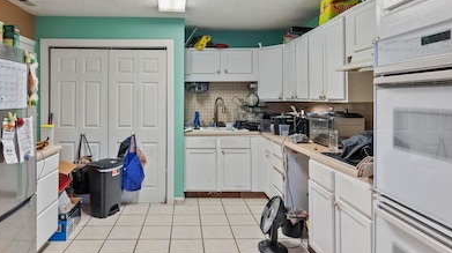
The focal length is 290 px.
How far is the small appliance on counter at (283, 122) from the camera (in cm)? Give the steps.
Endpoints: (270, 124), (294, 124)
Actual size ≈ 29.5 cm
Apparent size = 294 − 270 = 24 px
Depth = focal length × actual size / apparent size = 290 × 29.5 / 24 = 356.5 cm
